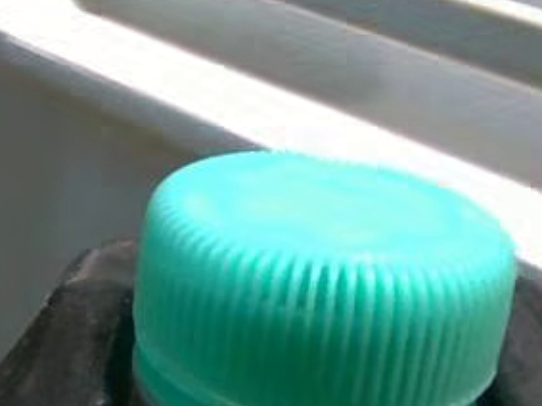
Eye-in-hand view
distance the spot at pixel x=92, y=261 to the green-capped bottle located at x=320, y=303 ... 3.2 centimeters
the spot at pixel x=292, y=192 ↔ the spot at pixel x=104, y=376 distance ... 2.3 centimeters
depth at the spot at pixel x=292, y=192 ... 7.1 centimeters
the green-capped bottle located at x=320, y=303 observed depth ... 5.7 centimeters
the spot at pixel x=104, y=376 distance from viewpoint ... 6.4 centimeters
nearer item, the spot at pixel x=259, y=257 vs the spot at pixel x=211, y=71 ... the spot at pixel x=259, y=257
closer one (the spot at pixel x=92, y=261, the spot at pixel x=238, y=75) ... the spot at pixel x=92, y=261
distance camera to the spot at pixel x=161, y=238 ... 6.5 centimeters
